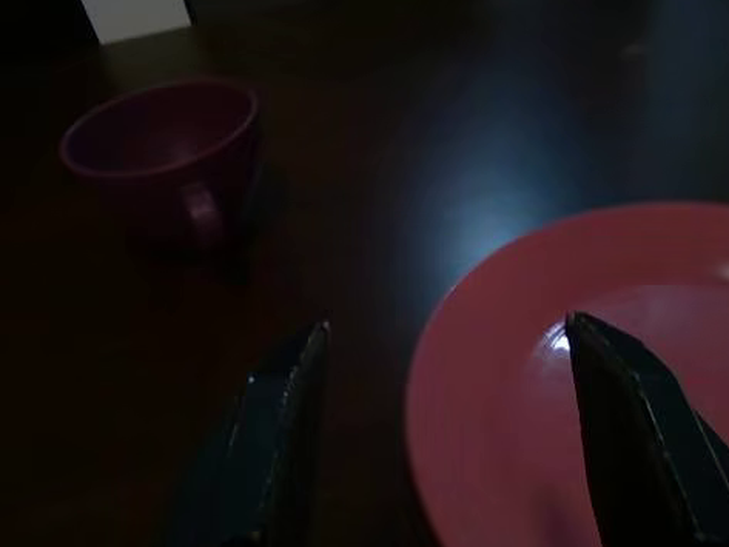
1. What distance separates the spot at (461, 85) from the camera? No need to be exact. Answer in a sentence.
The distance from the camera to the spot at (461, 85) is 43cm.
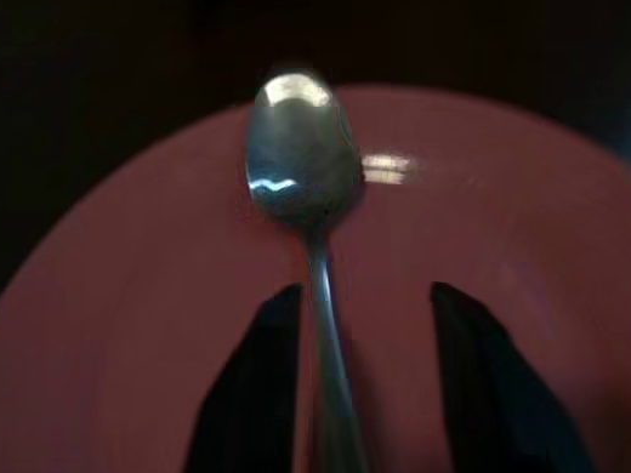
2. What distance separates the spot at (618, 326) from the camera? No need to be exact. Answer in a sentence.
The distance from the camera to the spot at (618, 326) is 12cm.
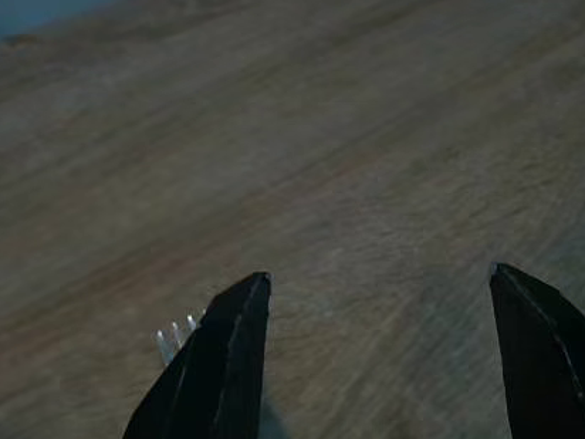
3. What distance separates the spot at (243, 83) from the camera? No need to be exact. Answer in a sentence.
The distance from the camera to the spot at (243, 83) is 32cm.
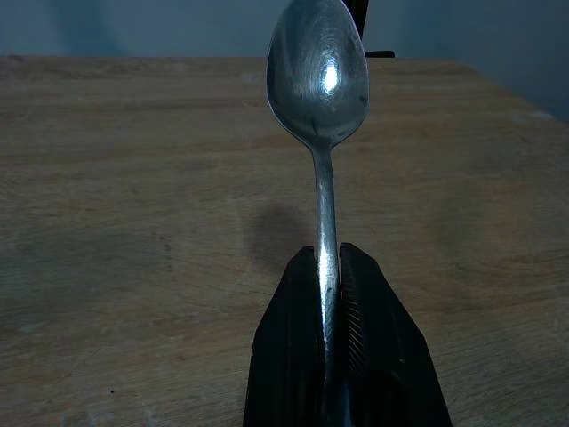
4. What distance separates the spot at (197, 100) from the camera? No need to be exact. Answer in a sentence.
The distance from the camera to the spot at (197, 100) is 39cm.
